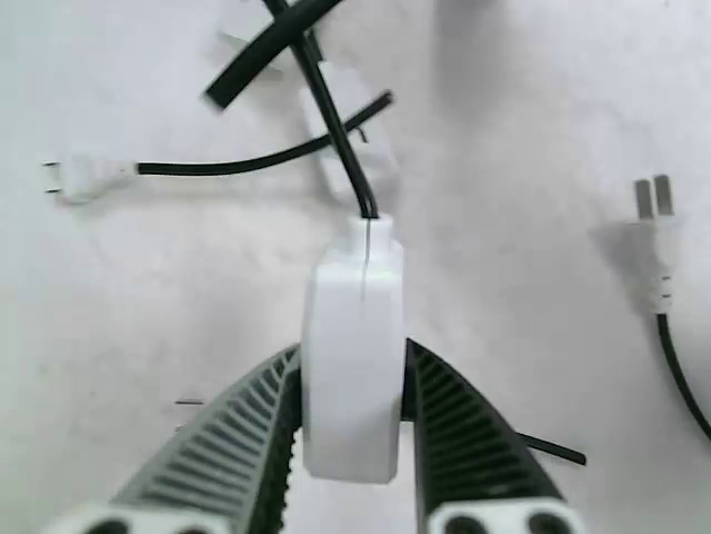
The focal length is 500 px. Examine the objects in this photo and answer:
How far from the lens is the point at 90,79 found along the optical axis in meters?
0.207

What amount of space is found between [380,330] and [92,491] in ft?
0.650

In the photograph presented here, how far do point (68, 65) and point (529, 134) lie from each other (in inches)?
7.34

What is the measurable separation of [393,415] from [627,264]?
13.4 centimetres

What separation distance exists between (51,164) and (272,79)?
0.331ft

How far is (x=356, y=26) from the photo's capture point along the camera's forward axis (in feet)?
0.635

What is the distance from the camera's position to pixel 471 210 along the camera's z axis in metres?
0.200

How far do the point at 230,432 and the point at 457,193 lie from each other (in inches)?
5.45

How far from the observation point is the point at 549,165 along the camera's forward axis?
0.195m

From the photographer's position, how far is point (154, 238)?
214mm

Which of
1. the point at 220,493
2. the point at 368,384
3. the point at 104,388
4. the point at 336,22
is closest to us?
the point at 220,493

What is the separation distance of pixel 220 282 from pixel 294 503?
0.102 m

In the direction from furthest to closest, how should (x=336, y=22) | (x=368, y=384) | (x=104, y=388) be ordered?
(x=104, y=388), (x=336, y=22), (x=368, y=384)

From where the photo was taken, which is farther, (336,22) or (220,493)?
(336,22)

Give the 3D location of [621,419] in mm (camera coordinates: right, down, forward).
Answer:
(112, 64, 204)

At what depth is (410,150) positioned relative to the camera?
19.9cm

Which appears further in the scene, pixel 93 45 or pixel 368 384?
pixel 93 45

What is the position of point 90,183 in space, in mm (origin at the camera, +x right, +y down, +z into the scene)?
(-106, -33, 212)

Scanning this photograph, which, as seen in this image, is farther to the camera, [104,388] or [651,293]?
[104,388]

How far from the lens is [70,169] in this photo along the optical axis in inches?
8.33

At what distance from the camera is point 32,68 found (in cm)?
20.9

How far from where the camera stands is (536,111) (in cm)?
19.3

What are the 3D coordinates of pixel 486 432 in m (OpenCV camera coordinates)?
(0.026, 0.031, 0.092)
